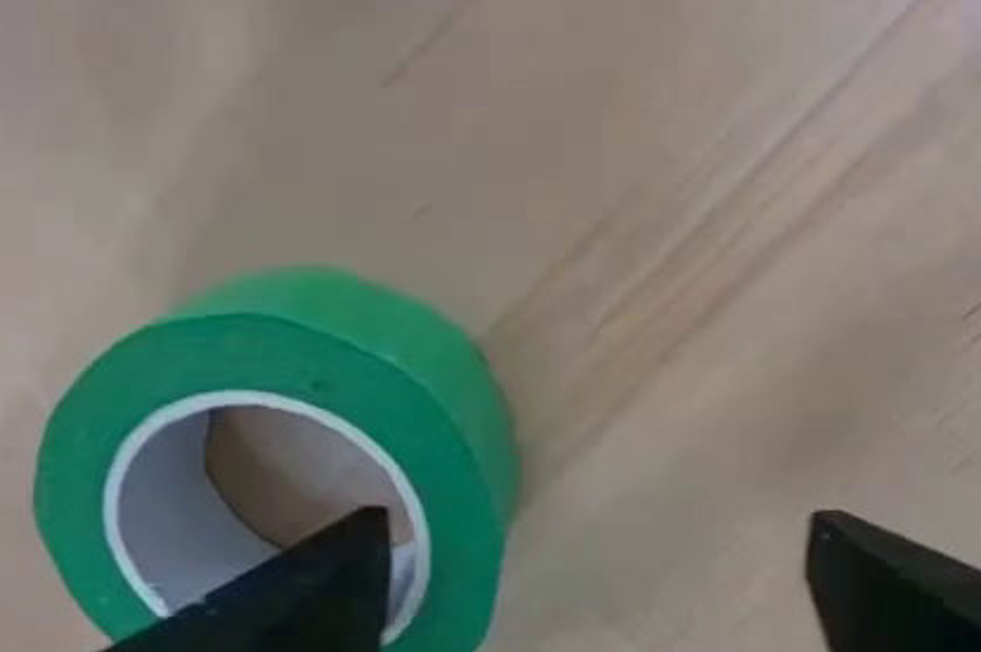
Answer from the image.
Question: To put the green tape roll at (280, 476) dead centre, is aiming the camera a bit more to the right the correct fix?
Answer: no

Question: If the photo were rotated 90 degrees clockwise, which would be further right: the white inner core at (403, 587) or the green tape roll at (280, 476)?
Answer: the green tape roll

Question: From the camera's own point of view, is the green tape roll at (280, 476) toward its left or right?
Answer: left

